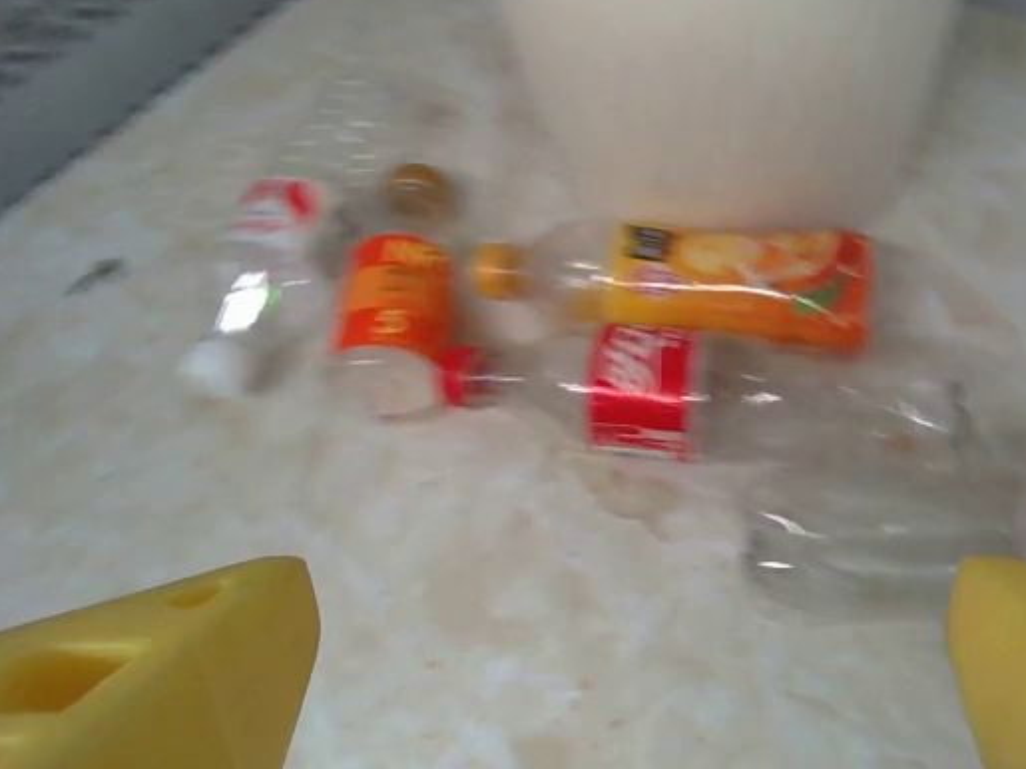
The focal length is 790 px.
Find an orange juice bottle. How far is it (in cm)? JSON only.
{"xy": [393, 329], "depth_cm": 37.6}
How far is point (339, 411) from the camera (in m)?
0.42
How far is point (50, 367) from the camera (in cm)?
47.0
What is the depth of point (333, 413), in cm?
42.4
